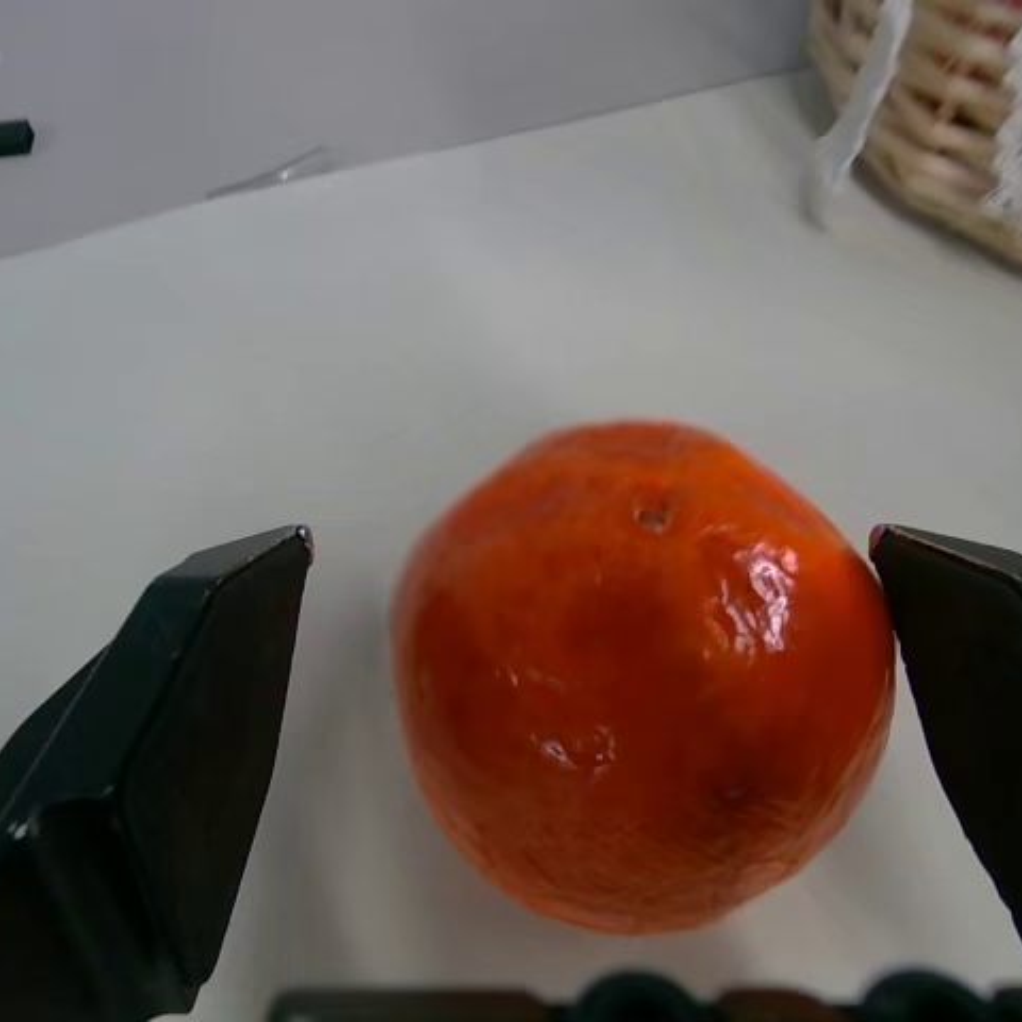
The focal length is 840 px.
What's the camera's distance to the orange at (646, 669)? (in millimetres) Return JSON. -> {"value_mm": 88}
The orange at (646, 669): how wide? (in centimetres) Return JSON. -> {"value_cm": 6.2}
